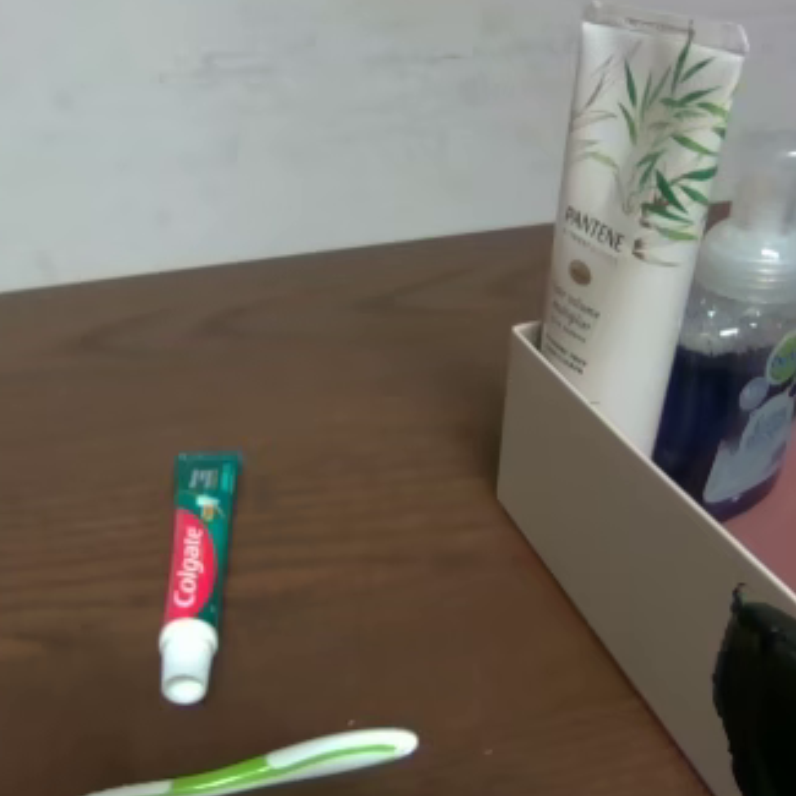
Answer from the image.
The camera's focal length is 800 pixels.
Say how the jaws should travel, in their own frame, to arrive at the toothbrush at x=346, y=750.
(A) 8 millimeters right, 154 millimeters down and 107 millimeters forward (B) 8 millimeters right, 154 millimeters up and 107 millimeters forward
A
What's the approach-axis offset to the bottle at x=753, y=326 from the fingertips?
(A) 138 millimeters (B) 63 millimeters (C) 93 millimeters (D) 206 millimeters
D
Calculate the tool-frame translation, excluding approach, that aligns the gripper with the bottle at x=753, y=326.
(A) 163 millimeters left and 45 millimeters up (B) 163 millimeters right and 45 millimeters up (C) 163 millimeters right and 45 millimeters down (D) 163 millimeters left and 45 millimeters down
C
